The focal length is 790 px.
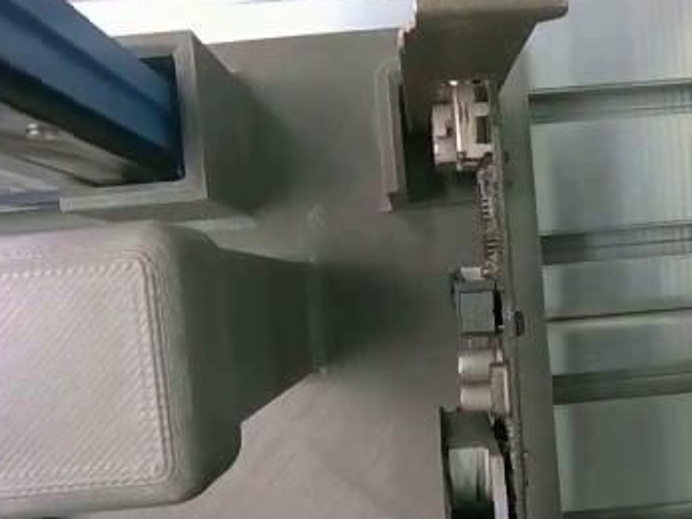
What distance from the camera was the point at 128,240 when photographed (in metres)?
0.081

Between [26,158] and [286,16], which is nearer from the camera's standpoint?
[26,158]

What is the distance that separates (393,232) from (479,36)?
4.41 inches

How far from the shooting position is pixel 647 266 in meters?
0.214

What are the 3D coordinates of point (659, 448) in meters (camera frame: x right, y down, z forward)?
(0.089, 0.054, 0.212)

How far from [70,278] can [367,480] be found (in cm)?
15.3

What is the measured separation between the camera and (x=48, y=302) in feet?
0.264

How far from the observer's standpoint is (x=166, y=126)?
7.16 inches

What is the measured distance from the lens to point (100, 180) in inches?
7.12

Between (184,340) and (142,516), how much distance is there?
16.0 centimetres

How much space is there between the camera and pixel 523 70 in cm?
21.9

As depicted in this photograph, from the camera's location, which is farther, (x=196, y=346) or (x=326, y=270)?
(x=326, y=270)

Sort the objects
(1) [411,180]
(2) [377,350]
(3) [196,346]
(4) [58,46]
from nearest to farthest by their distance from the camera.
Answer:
1. (3) [196,346]
2. (4) [58,46]
3. (1) [411,180]
4. (2) [377,350]

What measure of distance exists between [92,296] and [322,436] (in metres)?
0.147

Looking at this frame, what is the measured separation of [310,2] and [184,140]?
0.068 m

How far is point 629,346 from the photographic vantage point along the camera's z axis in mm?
214

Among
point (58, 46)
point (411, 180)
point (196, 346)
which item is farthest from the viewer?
point (411, 180)

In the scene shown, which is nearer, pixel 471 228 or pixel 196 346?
pixel 196 346

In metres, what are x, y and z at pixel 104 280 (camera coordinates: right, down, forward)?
(-0.023, 0.002, 0.080)

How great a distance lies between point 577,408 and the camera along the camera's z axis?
215 mm

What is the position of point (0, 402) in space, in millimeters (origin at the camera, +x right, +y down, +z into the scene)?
(-33, 14, 81)

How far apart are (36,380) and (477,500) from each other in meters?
0.083

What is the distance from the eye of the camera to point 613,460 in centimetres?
21.3
